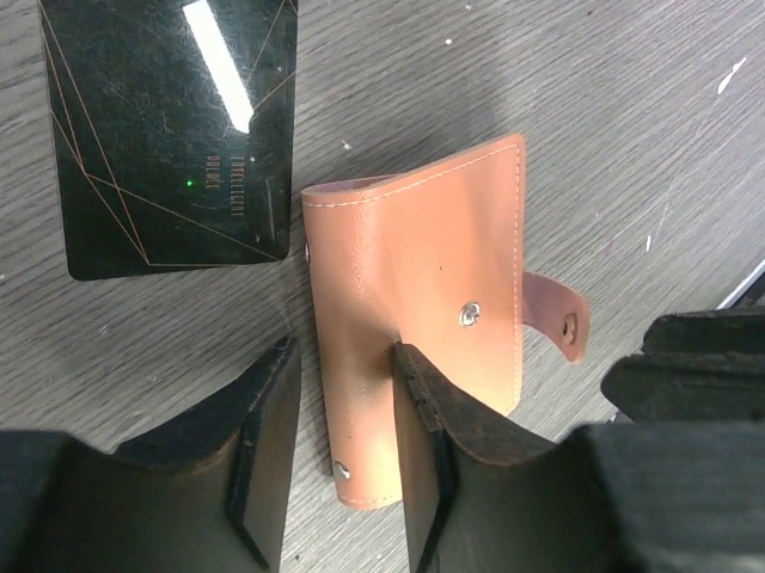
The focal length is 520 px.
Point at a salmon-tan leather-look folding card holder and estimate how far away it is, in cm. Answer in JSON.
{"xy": [421, 281], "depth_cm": 14.5}
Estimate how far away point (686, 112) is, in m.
0.236
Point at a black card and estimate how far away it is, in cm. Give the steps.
Pixel: (171, 71)
Edge pixels: (54, 140), (292, 140)
Size in pixels = 292 - 54 = 238 px
True size ≈ 5.3 cm
Distance from the camera = focal length × true size / size in pixels = 520 × 5.3 / 238 = 11.6 cm
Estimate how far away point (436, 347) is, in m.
0.158
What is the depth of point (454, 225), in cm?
14.5
